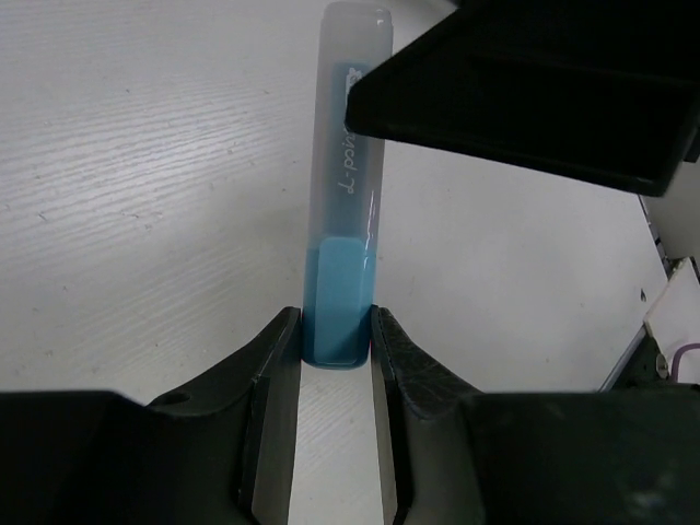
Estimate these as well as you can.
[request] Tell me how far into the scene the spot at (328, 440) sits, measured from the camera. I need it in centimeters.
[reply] 25.9
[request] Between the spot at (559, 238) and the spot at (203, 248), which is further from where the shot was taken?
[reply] spot at (559, 238)
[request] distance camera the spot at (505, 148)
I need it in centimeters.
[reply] 10.9
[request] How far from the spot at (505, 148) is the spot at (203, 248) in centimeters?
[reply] 17.5
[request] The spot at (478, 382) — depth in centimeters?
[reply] 34.0
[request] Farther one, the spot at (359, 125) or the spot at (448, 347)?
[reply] spot at (448, 347)
